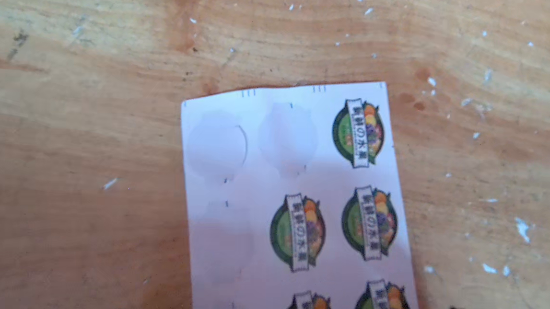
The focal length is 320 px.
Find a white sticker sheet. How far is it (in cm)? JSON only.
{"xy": [219, 256], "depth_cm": 10.6}
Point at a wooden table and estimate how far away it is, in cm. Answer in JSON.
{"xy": [19, 66], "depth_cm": 11.4}
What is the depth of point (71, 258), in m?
0.104
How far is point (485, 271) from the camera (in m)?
0.109
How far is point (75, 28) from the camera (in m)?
0.117
